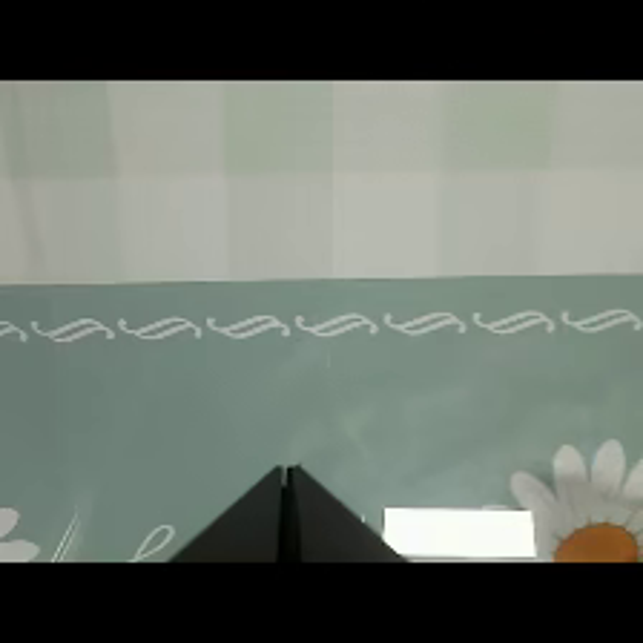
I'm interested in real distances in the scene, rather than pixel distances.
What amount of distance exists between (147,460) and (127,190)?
0.400ft

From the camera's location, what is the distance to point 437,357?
286 millimetres

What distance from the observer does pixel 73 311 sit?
277 millimetres

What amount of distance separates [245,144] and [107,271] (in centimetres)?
7.6

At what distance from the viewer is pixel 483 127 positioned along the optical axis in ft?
0.82

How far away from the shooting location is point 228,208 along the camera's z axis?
0.26 meters

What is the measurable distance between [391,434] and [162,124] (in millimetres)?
164

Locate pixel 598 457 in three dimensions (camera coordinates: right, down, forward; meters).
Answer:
(0.147, 0.046, 0.304)

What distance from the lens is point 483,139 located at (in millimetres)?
252

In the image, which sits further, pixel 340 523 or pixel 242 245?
pixel 242 245

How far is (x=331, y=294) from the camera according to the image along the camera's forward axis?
275 mm

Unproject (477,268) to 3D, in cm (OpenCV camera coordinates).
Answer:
(8.2, -3.7, 27.1)

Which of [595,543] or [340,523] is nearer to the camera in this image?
[340,523]

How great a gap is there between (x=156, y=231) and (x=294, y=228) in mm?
55

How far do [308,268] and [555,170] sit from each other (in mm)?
103

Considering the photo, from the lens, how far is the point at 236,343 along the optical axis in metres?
0.28

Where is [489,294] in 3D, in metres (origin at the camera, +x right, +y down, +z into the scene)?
(0.088, -0.026, 0.276)

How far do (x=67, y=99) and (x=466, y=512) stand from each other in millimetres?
249

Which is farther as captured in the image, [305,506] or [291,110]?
[291,110]

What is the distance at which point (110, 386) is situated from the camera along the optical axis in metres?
0.29

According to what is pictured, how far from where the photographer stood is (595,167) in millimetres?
256
